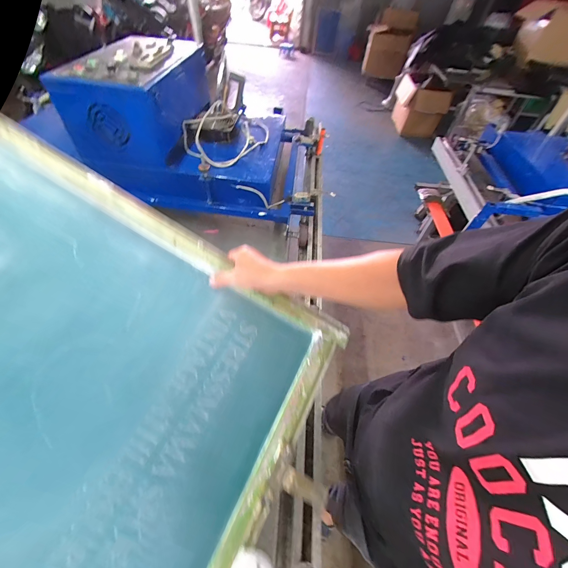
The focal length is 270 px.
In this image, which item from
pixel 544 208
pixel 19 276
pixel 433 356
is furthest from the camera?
pixel 433 356

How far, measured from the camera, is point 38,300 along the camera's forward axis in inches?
16.92

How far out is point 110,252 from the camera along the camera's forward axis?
491 millimetres

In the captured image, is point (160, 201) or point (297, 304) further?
point (160, 201)

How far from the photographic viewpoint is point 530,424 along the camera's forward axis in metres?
0.20

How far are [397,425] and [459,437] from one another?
0.14 meters

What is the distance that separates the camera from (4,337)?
397 millimetres

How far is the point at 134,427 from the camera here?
0.41 meters

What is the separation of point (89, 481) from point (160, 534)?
0.12 meters

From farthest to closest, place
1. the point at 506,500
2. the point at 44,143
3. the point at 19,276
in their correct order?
the point at 44,143, the point at 19,276, the point at 506,500

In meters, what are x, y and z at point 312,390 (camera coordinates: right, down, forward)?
(0.050, 0.189, 0.480)

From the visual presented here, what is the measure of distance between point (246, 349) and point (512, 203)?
1156 millimetres

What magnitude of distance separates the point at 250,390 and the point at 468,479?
321 mm

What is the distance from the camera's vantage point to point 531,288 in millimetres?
227

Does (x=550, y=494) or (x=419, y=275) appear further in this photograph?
(x=419, y=275)

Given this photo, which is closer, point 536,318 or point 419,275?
point 536,318

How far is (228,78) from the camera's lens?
102.5 cm

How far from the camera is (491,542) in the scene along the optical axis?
21.5 centimetres

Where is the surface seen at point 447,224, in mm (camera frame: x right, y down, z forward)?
(877, -318, 1453)

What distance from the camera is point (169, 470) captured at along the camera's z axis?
1.327 ft

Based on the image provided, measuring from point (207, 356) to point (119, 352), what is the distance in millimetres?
139

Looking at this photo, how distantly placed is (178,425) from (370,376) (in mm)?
1323

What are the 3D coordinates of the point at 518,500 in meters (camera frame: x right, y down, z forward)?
(0.176, 0.163, 0.203)
